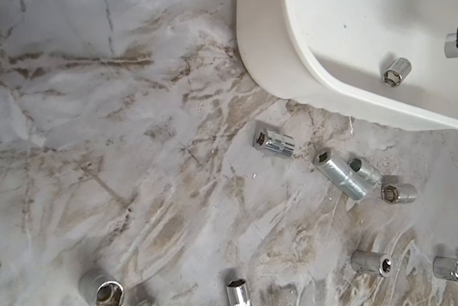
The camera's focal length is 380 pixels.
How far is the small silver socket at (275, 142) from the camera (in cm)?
25.3
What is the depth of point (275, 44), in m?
0.217
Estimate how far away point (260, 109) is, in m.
0.268
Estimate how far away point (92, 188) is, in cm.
20.6
